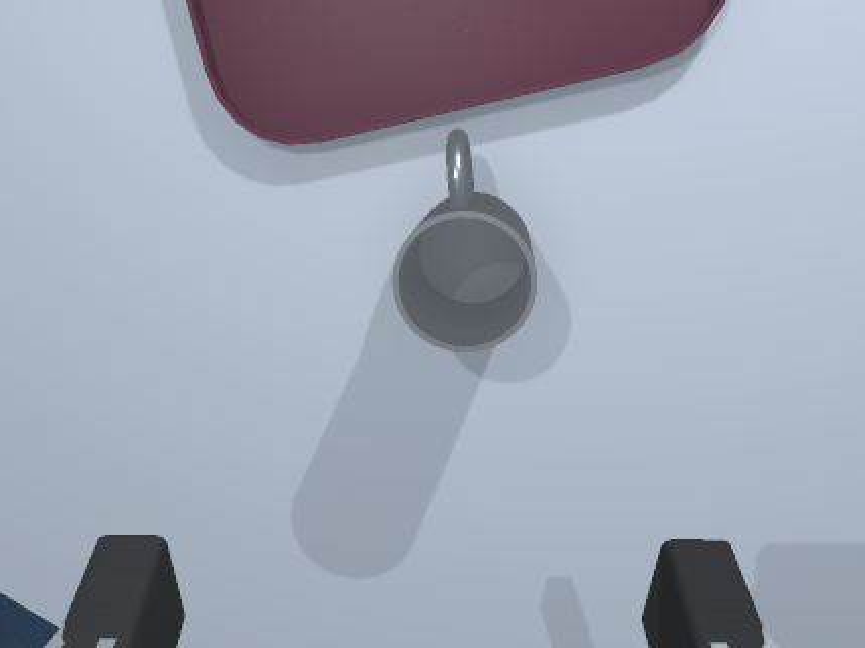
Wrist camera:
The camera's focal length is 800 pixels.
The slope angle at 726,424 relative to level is 0 degrees.
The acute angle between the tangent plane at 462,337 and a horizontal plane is 89 degrees.
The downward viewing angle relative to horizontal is 75 degrees.
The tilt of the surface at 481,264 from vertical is 90 degrees.
